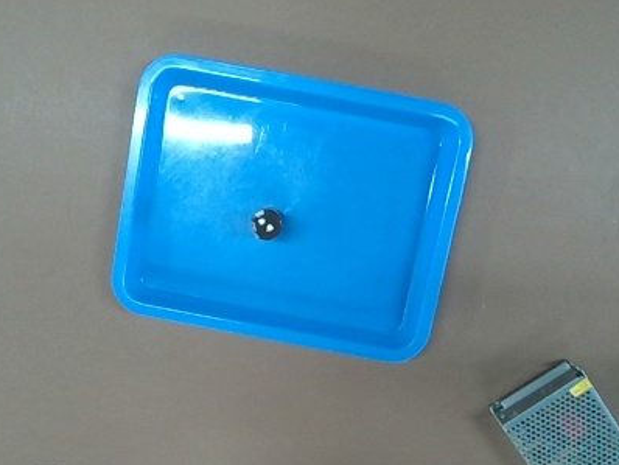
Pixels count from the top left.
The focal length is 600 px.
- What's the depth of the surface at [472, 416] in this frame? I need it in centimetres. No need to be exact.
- Its depth is about 66 centimetres.
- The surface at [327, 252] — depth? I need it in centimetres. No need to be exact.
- It's roughly 64 centimetres from the lens.
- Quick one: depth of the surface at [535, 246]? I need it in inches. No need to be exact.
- Looks like 25 inches.
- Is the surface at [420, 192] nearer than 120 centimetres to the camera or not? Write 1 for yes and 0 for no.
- 1
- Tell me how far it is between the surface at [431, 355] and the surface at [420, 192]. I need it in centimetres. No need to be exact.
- I'd say 18 centimetres.
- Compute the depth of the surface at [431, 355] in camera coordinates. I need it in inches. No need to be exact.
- I'd estimate 26 inches.
